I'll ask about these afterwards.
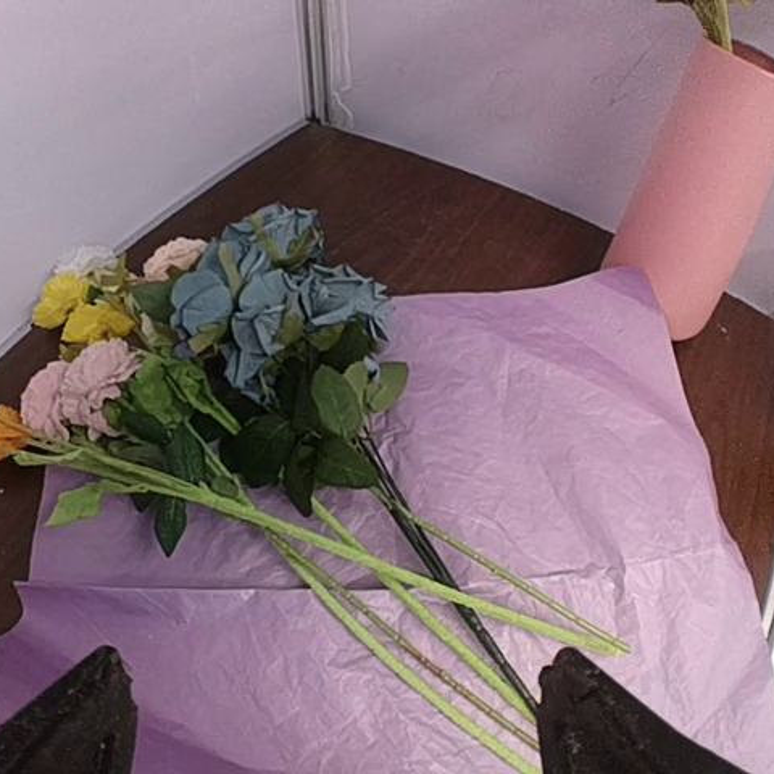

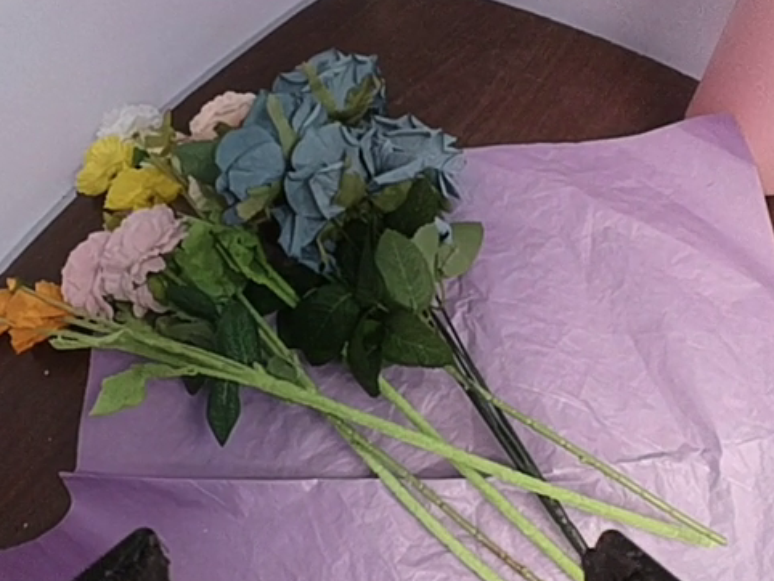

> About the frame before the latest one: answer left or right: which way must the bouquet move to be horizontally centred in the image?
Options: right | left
right
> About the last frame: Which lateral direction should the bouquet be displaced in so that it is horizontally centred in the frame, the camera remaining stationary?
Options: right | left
right
